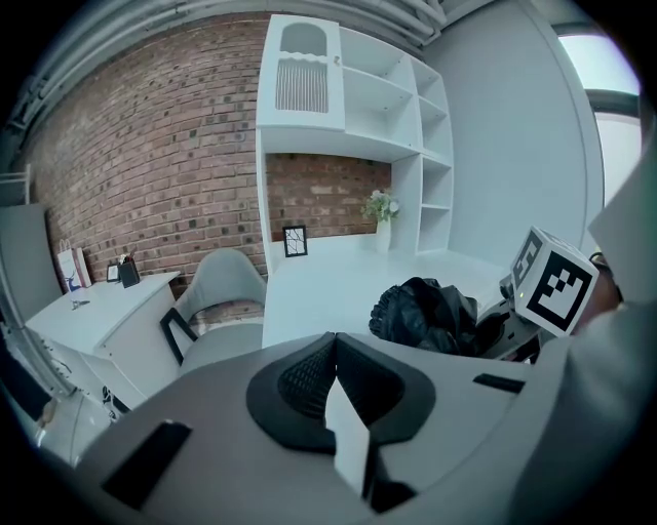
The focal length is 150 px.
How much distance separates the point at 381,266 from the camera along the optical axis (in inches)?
23.40

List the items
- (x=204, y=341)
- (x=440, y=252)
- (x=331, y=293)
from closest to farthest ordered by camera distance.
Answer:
(x=331, y=293)
(x=204, y=341)
(x=440, y=252)

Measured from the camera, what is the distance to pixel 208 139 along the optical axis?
1.702 ft

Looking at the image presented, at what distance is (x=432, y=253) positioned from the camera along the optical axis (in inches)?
29.22

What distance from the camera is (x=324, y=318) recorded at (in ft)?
1.025

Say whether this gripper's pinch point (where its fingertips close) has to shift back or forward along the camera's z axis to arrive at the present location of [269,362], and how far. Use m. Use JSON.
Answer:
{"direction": "back", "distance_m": 0.045}

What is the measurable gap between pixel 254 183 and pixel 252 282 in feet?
1.620

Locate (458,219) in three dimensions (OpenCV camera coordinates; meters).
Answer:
(0.792, -0.242, 0.779)

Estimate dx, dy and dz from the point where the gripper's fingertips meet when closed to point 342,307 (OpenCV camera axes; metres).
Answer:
(0.021, 0.059, 0.240)

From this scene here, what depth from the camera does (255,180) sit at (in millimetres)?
665

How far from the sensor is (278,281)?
487 millimetres

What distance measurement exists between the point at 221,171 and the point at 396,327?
89.4 centimetres

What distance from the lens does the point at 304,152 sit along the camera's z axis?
0.636m

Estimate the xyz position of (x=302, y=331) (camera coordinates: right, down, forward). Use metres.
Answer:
(-0.052, 0.138, 0.275)

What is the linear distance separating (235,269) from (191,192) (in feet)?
1.474

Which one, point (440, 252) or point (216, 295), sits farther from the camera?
point (440, 252)

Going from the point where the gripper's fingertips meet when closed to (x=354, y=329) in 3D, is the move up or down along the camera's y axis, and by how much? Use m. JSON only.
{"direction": "down", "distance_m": 0.081}

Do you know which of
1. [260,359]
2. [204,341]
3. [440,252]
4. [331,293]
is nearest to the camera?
[260,359]

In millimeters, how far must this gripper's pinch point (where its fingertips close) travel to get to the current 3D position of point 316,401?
52

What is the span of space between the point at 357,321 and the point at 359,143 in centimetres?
65.1

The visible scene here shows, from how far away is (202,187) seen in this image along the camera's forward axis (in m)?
0.584

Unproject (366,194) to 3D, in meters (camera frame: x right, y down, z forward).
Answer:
(0.222, -0.389, 0.874)

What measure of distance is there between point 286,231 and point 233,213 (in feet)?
0.954

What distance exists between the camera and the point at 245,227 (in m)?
0.714

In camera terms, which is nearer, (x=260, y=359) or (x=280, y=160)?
(x=260, y=359)

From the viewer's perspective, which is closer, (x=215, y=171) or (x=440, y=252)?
(x=215, y=171)

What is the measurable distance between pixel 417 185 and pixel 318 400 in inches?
32.99
